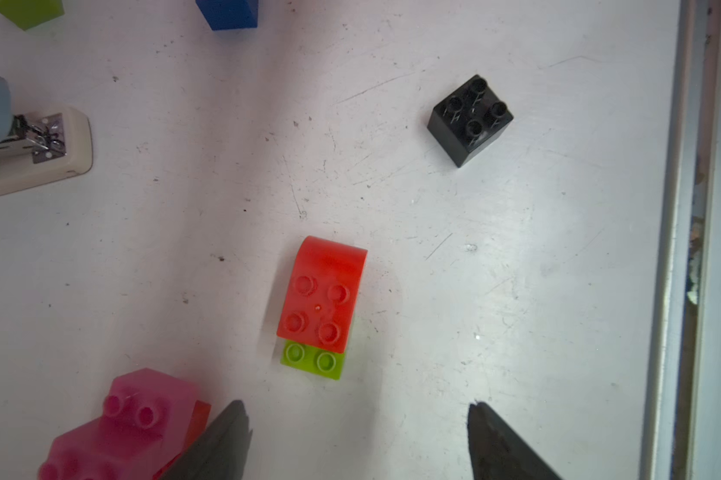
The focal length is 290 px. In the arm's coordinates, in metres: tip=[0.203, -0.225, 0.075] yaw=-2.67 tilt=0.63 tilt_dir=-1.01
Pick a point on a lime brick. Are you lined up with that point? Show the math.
Lime brick: pixel (313, 361)
Spot straight below the gripper: (362, 371)
Offset right in the image ≈ -0.024 m
Offset up in the image ≈ 0.009 m
Image right, in the arm's axes = (cos(yaw), sin(yaw)) = (cos(-2.67), sin(-2.67)) = (-0.891, -0.454)
Image up, in the arm's axes = (-sin(yaw), cos(yaw)) = (0.454, -0.891)
Move = offset right × image right + offset up × image up = -0.024 × (-0.891, -0.454) + 0.009 × (0.454, -0.891) = (0.025, 0.003) m
Goal = tip + move = (0.203, -0.225) + (0.025, 0.003) = (0.228, -0.222) m
Length of the move = √(0.025² + 0.003²) = 0.025 m
Lined up (within 0.02 m)? 0.025 ≥ 0.02, so no
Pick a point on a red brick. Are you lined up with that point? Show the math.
Red brick: pixel (322, 294)
Spot straight below the gripper: (362, 371)
Offset right in the image ≈ -0.017 m
Offset up in the image ≈ 0.039 m
Image right, in the arm's axes = (cos(yaw), sin(yaw)) = (cos(-2.67), sin(-2.67)) = (-0.891, -0.454)
Image up, in the arm's axes = (-sin(yaw), cos(yaw)) = (0.454, -0.891)
Move = offset right × image right + offset up × image up = -0.017 × (-0.891, -0.454) + 0.039 × (0.454, -0.891) = (0.033, -0.027) m
Goal = tip + move = (0.203, -0.225) + (0.033, -0.027) = (0.236, -0.252) m
Length of the move = √(0.033² + (-0.027)²) = 0.043 m
Lined up (within 0.02 m)? 0.043 ≥ 0.02, so no
